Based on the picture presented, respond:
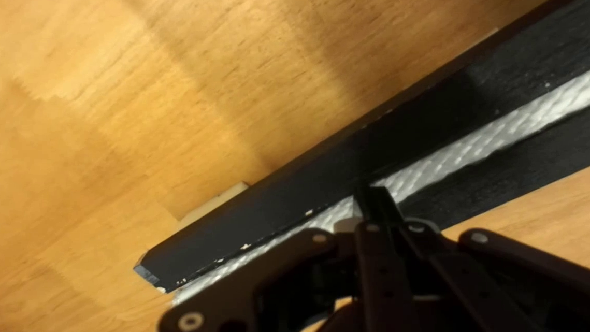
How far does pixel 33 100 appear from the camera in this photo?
9.81 inches

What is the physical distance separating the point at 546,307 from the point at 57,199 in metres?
0.312

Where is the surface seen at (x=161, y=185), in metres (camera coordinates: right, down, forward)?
(-0.093, 0.013, 0.268)

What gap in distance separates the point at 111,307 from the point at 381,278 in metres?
0.336

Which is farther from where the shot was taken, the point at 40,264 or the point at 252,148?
the point at 40,264

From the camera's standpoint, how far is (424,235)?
122 millimetres

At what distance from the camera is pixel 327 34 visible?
0.200 m

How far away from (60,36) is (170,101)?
69mm

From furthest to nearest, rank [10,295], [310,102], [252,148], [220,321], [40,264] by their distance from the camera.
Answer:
[10,295] → [40,264] → [252,148] → [310,102] → [220,321]

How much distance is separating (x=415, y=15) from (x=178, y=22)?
0.407 ft

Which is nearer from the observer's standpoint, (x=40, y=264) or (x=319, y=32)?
(x=319, y=32)

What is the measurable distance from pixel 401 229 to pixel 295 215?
0.074m

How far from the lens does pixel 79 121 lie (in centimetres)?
25.2

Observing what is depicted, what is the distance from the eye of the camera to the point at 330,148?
17.0 centimetres

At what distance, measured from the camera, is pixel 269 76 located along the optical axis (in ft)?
0.708

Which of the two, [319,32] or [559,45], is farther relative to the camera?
[319,32]

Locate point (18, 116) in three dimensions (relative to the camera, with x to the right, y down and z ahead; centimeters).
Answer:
(-18.2, -3.3, 25.7)

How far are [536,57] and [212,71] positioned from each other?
0.159 meters

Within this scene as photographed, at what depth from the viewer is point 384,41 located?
197 millimetres

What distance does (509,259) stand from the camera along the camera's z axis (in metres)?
0.108

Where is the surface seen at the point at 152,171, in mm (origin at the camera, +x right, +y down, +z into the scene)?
(-97, 4, 263)

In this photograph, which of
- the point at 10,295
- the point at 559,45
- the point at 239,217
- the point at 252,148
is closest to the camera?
the point at 559,45

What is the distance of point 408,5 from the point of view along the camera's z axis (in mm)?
187
